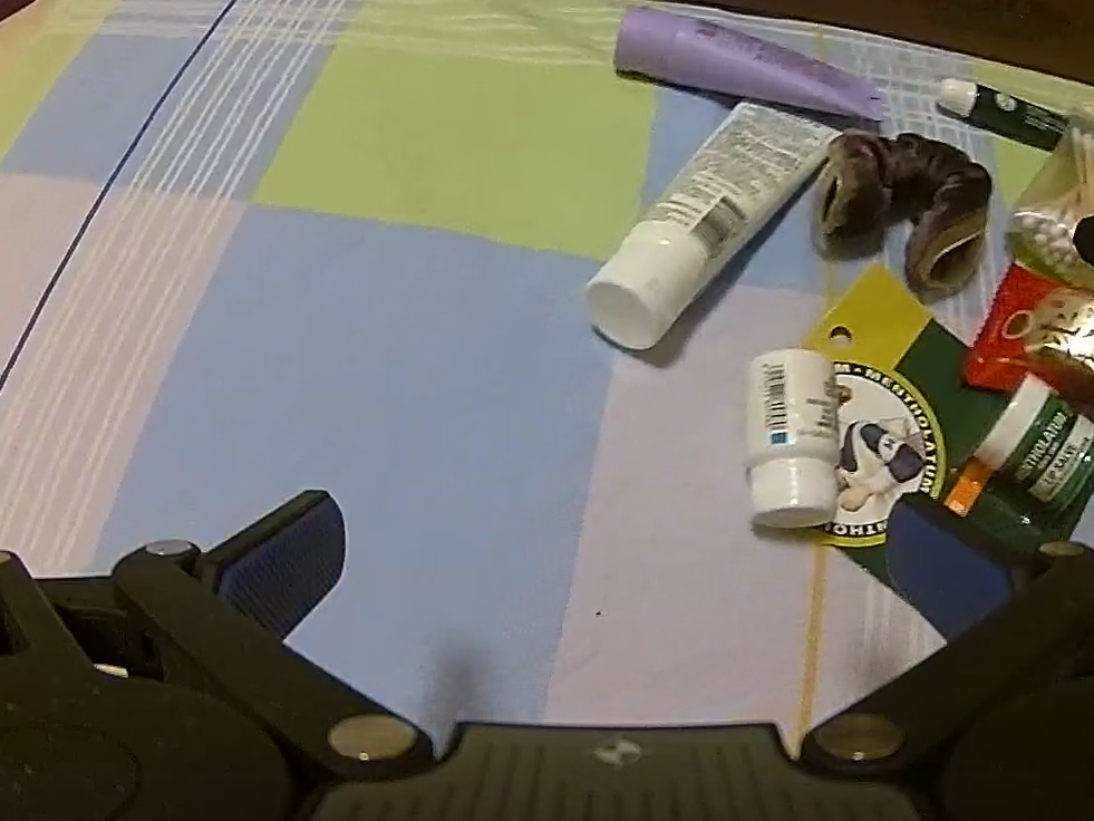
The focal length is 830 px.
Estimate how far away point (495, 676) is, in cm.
20.7
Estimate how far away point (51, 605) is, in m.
0.08
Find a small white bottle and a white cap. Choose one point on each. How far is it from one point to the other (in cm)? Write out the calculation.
Small white bottle: pixel (792, 393), depth ~ 22.8 cm
White cap: pixel (792, 489), depth ~ 21.7 cm
Gap across the image ~ 2.5 cm
Depth gap = 22.8 - 21.7 = 1.1 cm
Total distance = sqrt(gap across the image**2 + depth gap**2) = sqrt(2.5**2 + 1.1**2) = 2.7 cm
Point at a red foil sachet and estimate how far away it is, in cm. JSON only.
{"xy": [1083, 343], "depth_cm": 24.2}
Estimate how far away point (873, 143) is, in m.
0.28
